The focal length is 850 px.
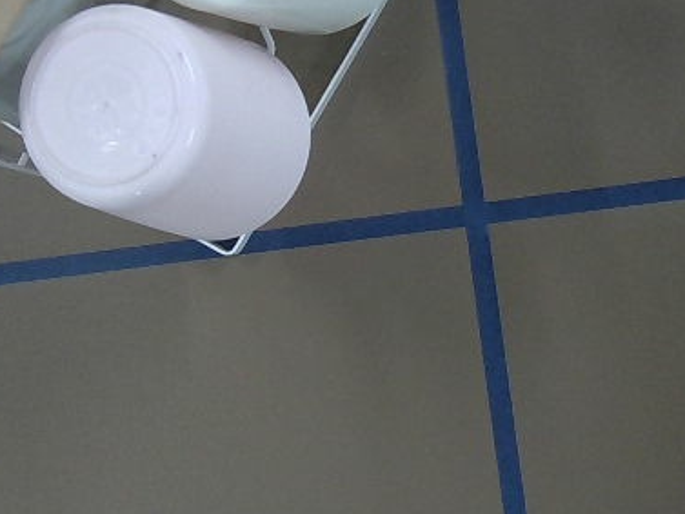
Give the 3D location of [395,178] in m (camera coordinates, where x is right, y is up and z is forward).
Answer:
(0.024, 0.035, 0.378)

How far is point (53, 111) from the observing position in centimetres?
22.7

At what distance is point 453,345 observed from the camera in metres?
0.378

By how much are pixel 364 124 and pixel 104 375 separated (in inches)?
6.47

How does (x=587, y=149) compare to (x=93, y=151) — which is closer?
(x=93, y=151)

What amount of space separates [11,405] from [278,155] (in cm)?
20.9

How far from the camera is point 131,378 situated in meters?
0.385

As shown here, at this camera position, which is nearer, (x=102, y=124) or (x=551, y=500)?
(x=102, y=124)

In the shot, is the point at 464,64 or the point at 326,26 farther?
the point at 464,64

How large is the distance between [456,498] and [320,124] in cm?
17.7

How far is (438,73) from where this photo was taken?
376mm

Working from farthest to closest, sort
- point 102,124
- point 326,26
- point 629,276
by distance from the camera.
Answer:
point 629,276, point 326,26, point 102,124

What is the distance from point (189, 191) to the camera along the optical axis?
0.236 meters

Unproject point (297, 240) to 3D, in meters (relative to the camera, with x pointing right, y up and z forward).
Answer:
(-0.021, 0.007, 0.381)

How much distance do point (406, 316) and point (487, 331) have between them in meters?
0.037

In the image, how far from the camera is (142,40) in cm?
22.2

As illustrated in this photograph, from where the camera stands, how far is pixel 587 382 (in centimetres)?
37.5

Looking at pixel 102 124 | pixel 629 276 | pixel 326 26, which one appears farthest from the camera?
pixel 629 276

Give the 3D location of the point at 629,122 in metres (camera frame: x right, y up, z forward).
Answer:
(0.126, 0.059, 0.373)

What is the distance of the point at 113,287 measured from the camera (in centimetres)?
38.5

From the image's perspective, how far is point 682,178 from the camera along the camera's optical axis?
0.372 m

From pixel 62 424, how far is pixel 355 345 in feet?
0.456

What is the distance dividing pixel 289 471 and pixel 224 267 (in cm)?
9.6
